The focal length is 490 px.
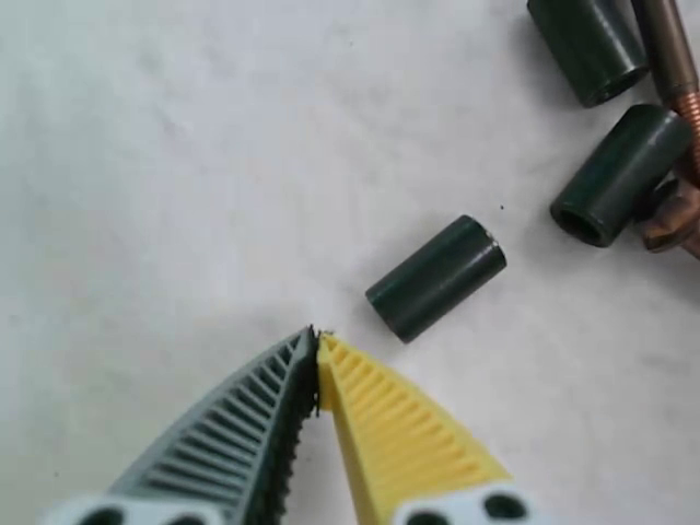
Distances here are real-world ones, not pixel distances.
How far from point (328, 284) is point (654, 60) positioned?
4.62 inches

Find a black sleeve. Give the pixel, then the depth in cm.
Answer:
(434,279), 13.6 cm

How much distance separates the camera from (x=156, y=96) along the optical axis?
16.5cm

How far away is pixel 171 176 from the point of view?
15.9 centimetres

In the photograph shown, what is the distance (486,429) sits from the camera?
0.473ft

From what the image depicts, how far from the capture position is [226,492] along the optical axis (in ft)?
0.26

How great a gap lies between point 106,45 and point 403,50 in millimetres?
102

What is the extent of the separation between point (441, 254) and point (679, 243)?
67 millimetres

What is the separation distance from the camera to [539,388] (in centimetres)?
14.4

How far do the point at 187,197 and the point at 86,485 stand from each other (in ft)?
0.30

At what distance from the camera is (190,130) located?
0.529ft

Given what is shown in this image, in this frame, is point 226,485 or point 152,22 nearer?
point 226,485

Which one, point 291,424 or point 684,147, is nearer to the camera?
point 291,424

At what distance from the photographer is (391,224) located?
0.15m

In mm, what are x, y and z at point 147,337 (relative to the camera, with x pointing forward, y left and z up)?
(154, 64, -22)

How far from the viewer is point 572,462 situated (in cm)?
14.0

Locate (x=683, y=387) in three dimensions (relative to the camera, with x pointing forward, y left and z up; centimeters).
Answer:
(13.8, -9.3, -3.4)
